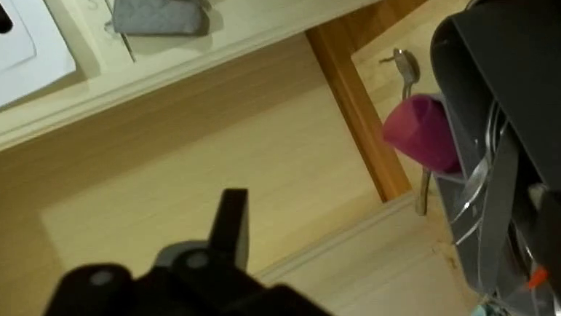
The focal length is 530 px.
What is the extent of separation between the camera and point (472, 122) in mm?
439

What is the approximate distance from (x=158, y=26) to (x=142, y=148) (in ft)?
3.437

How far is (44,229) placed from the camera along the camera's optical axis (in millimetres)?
2607

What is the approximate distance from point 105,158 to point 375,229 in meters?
1.438

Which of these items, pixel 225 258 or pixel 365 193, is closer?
pixel 225 258

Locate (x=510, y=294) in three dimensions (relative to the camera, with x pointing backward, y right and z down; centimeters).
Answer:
(-70.1, 30.3, 18.0)

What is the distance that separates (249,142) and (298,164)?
0.305m

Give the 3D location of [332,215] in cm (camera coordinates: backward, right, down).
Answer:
(-304.3, 29.5, 33.0)

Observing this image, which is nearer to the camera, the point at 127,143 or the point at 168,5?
the point at 168,5

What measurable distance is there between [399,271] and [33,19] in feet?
5.397

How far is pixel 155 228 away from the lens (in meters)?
2.742

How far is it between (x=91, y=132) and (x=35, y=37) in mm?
951

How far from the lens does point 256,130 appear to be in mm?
2976

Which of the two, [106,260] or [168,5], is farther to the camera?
[106,260]

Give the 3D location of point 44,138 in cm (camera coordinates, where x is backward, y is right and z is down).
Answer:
(-268.2, -117.9, -9.6)

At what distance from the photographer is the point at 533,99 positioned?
1.310 ft

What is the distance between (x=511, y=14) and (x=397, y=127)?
0.287m

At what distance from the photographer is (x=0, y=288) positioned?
251.1 centimetres

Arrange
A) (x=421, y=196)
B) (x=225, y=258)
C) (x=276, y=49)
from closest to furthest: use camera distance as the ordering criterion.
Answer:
(x=225, y=258), (x=421, y=196), (x=276, y=49)

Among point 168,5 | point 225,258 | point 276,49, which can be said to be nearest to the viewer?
point 225,258

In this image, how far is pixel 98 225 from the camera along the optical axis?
8.774ft

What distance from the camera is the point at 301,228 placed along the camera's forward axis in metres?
2.965

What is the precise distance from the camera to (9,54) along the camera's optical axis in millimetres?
1824
